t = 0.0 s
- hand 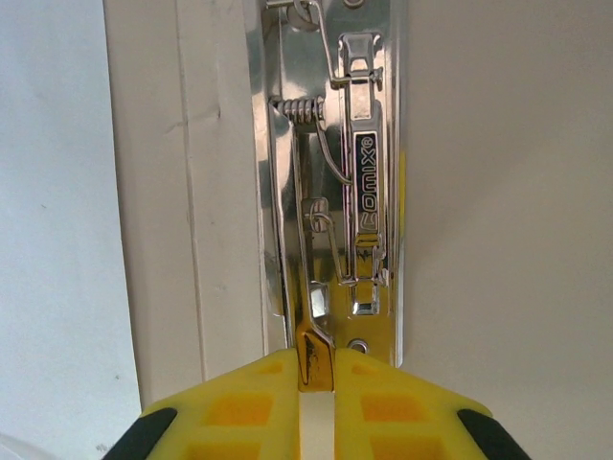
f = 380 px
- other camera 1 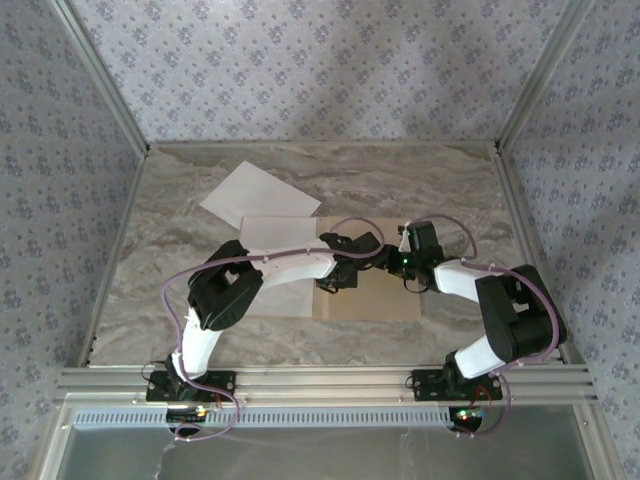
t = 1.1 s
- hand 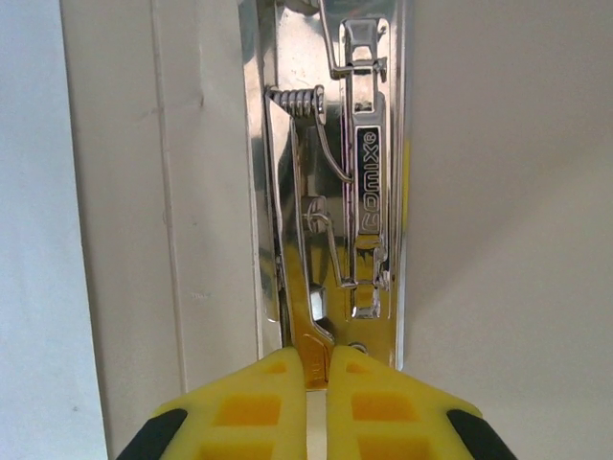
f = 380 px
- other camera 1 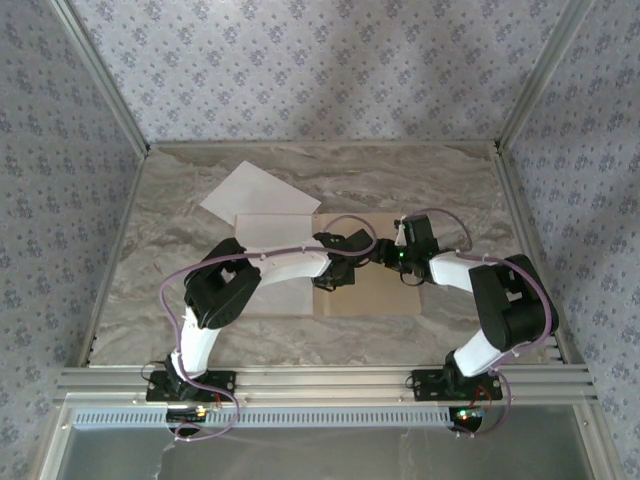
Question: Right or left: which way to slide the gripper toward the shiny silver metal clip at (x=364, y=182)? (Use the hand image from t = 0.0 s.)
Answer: right

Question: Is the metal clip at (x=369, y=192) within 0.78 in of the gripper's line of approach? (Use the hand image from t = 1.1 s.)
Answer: No

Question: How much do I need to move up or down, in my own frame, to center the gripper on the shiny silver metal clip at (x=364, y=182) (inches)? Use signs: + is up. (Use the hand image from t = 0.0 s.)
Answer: 1.7

